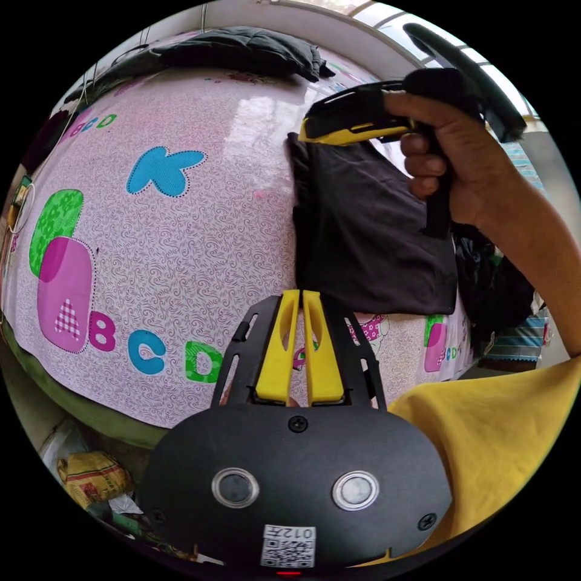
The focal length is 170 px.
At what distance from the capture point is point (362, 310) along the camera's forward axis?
0.875 feet

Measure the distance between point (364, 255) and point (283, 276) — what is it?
0.472 ft

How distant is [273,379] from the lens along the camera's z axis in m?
0.067

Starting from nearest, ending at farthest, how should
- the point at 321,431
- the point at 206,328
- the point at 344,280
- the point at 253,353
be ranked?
the point at 321,431 → the point at 253,353 → the point at 206,328 → the point at 344,280

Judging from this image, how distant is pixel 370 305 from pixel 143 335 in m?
0.334

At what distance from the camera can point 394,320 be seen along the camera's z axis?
1.021ft

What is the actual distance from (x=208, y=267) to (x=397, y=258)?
0.328m

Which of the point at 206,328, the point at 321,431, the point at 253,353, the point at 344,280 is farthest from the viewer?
the point at 344,280

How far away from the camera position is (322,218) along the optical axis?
215 mm

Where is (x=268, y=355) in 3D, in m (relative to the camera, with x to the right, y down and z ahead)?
(-0.012, 0.028, 0.077)

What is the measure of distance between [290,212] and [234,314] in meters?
0.160

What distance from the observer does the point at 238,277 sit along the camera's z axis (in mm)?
198

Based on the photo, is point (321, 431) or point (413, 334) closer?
point (321, 431)

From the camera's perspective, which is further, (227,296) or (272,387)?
(227,296)

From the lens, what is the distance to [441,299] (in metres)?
0.377

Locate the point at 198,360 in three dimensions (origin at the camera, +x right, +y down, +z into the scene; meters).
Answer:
(-0.112, 0.076, 0.174)

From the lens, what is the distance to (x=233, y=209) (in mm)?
199

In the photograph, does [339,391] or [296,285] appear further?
[296,285]

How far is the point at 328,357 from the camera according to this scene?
7.7cm

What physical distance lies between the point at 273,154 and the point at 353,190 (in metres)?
0.152

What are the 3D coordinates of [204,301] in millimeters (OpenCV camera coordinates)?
(-103, 7, 183)

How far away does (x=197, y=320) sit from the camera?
7.05 inches

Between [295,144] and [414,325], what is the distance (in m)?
0.431
